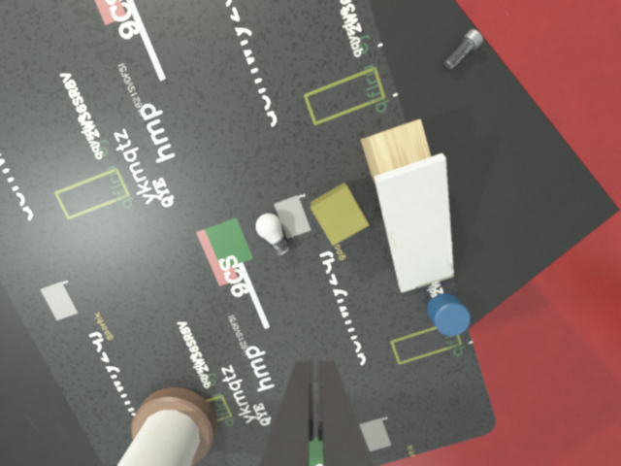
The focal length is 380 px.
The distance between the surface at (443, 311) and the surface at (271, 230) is 7.2 inches.
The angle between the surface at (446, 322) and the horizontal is 0°.
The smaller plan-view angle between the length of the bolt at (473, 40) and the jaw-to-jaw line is 46°.
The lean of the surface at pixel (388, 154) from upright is 90°.
